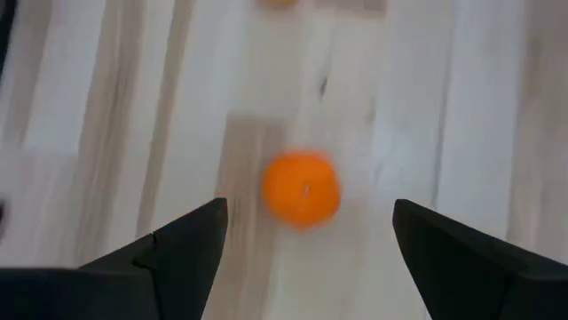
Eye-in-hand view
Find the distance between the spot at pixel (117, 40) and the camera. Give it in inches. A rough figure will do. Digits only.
7
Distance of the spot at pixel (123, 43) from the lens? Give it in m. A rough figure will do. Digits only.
0.18
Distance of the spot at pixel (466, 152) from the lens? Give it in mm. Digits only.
175
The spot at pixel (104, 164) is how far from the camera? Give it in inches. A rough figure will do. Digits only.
7
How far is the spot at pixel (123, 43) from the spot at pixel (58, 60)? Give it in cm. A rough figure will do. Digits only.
4
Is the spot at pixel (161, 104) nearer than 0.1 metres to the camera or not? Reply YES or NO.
NO
